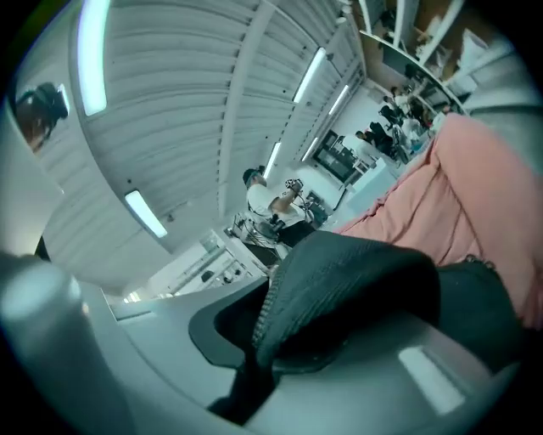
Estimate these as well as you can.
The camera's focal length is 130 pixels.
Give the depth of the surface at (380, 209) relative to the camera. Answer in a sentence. I'd say 0.28 m.
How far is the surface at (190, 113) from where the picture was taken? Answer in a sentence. I'd say 1.31 m.
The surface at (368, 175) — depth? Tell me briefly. Depth: 1.35 m.
